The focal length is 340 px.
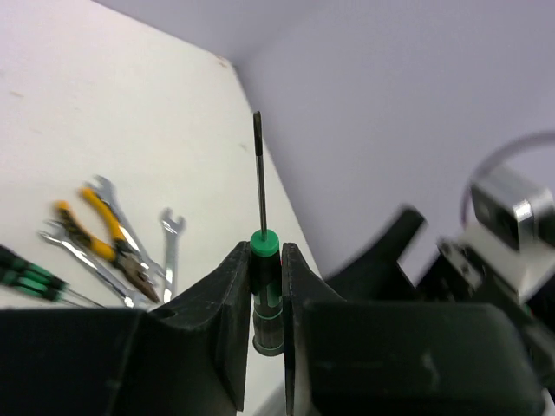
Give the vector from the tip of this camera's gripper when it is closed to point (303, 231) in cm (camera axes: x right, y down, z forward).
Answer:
(6.5, 3.2, 71.5)

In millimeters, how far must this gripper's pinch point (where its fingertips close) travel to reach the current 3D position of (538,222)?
149

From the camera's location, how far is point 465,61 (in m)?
0.66

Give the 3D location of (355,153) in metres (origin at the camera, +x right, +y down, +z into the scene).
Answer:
(0.176, -0.136, 0.783)

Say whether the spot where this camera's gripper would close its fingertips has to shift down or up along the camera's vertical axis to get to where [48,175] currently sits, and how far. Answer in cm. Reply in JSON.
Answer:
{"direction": "up", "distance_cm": 5.8}

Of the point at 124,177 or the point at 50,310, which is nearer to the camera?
the point at 50,310

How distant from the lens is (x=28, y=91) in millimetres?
395

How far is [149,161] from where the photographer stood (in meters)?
0.51

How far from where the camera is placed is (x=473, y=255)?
227 mm

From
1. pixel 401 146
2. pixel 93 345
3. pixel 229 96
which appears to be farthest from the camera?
pixel 229 96

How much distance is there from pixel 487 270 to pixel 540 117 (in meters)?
0.57

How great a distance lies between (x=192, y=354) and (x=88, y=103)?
1.658ft

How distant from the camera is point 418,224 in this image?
25.3 centimetres

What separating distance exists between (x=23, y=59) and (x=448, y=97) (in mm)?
713

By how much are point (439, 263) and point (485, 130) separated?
53.5 centimetres

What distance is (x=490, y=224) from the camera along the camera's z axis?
0.680 feet

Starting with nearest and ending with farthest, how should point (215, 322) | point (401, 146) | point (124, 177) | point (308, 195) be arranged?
point (215, 322), point (124, 177), point (401, 146), point (308, 195)

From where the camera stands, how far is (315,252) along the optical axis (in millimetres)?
854

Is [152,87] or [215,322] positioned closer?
[215,322]

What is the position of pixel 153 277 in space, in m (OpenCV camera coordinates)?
(-0.162, 0.083, 0.432)

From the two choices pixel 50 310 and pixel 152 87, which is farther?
pixel 152 87

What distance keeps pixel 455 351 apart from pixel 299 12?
90.1 cm

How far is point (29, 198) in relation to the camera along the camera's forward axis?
0.35 m

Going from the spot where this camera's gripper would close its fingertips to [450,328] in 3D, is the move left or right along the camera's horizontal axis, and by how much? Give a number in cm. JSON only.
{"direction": "right", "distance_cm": 2.2}

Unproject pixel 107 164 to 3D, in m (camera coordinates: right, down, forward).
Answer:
(-0.228, -0.064, 0.444)

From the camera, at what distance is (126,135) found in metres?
0.49

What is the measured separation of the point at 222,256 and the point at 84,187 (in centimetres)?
23.1
